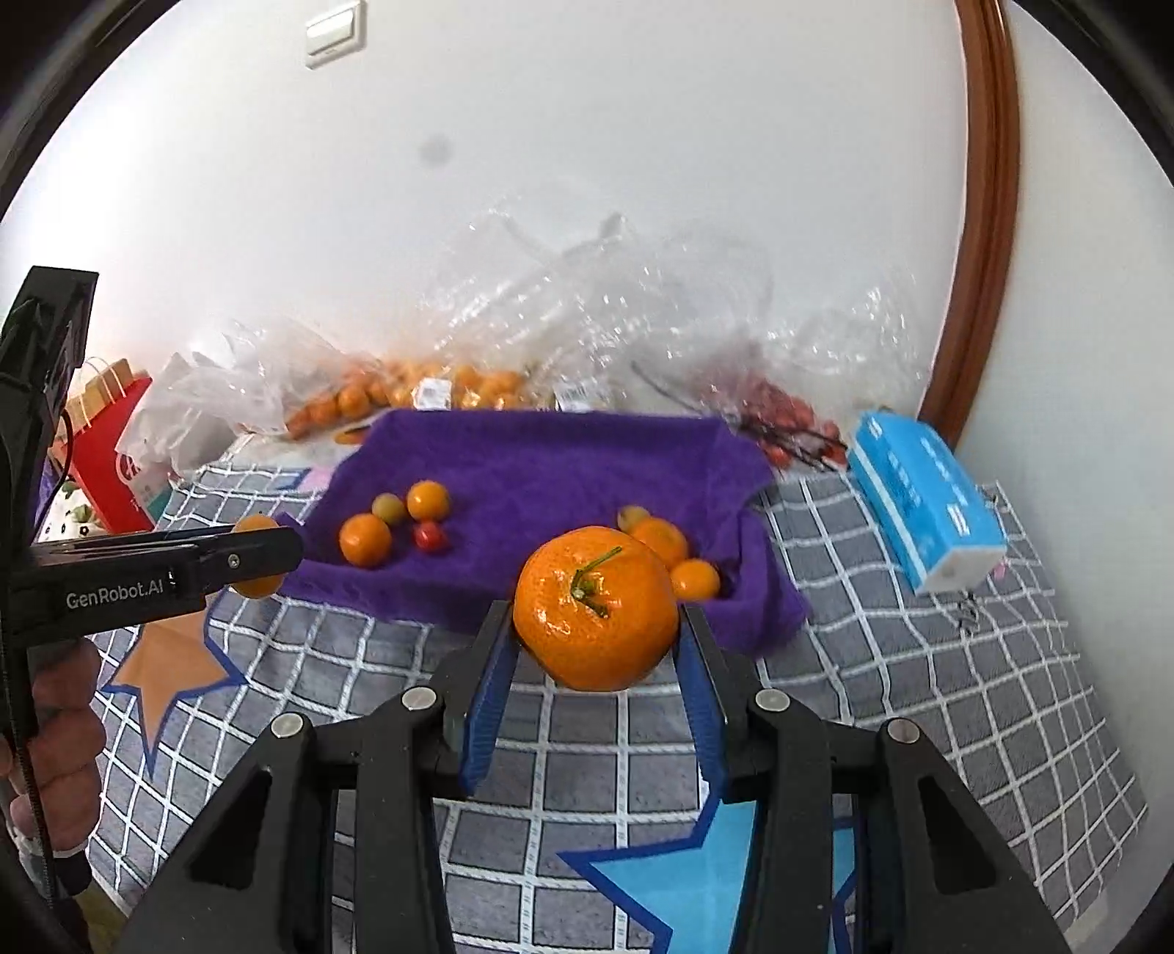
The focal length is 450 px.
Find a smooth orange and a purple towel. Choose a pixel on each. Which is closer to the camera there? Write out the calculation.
Smooth orange: at (601, 627), depth ≈ 9.9 cm
Purple towel: at (527, 478), depth ≈ 38.5 cm
Compare the depths: 9.9 < 38.5
Answer: smooth orange
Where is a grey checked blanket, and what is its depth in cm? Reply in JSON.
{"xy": [552, 770], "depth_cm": 20.5}
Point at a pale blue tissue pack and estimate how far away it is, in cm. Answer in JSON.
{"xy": [947, 538], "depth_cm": 24.3}
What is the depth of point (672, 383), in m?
0.40
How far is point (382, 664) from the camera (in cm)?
25.1
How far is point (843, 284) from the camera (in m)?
0.44
